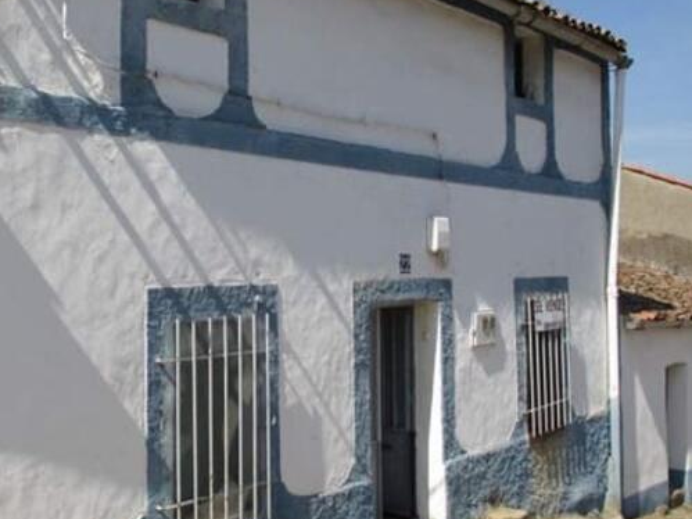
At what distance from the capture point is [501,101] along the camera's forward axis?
937 centimetres

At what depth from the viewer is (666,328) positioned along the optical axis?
12.1 metres

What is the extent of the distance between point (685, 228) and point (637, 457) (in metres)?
5.21

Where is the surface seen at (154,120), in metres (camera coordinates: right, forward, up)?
(-1.22, 5.62, 0.89)

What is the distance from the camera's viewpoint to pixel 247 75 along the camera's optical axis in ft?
20.9

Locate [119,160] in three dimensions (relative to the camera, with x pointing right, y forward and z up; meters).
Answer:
(-1.39, 5.40, 0.61)

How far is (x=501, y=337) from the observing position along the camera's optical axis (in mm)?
9157

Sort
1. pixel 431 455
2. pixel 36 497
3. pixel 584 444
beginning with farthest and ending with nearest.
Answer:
pixel 584 444, pixel 431 455, pixel 36 497

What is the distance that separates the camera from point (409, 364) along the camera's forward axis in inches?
333

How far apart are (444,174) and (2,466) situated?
4.99 meters

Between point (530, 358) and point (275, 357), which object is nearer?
point (275, 357)

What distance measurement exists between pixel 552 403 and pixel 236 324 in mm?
5024

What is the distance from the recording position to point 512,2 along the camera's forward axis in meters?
8.95

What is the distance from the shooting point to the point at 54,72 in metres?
5.09

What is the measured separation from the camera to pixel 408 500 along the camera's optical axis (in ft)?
28.0

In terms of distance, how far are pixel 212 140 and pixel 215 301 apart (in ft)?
3.59

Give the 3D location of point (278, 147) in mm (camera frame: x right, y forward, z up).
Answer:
(-502, 6559, 823)

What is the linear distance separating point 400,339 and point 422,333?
9.8 inches

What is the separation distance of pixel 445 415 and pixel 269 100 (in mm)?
3462

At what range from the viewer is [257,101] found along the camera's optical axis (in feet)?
21.1

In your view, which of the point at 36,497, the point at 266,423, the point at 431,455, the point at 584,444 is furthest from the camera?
the point at 584,444

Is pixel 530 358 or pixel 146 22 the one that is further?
pixel 530 358
